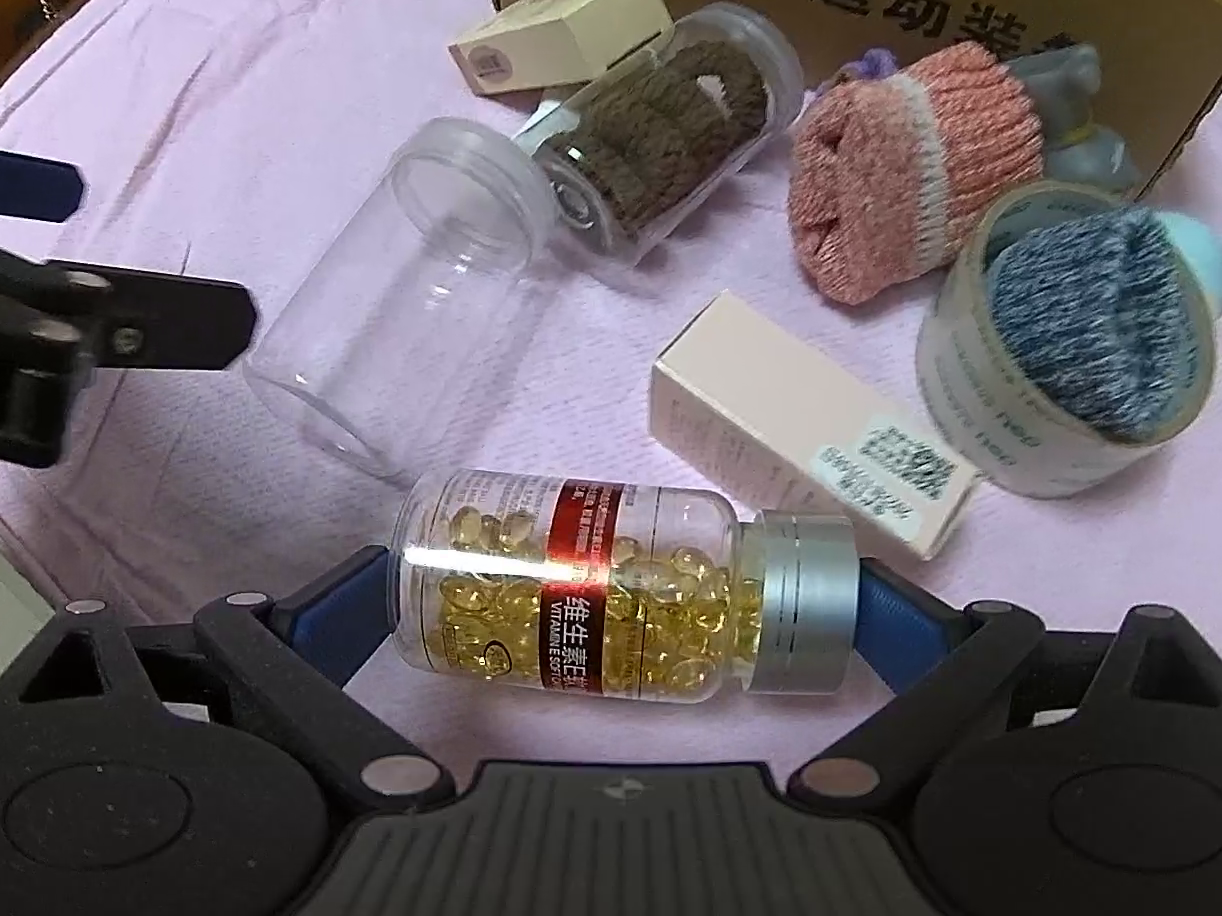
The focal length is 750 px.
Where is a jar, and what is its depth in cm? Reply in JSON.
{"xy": [523, 579], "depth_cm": 12.2}
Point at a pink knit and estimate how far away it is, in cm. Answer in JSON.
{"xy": [900, 164], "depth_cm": 18.3}
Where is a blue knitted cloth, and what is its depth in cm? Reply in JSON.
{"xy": [1089, 309], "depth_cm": 14.3}
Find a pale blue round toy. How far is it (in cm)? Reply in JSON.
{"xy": [1195, 241], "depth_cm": 18.8}
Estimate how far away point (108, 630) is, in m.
0.072
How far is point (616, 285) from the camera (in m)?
0.229
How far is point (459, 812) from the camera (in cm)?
5.2
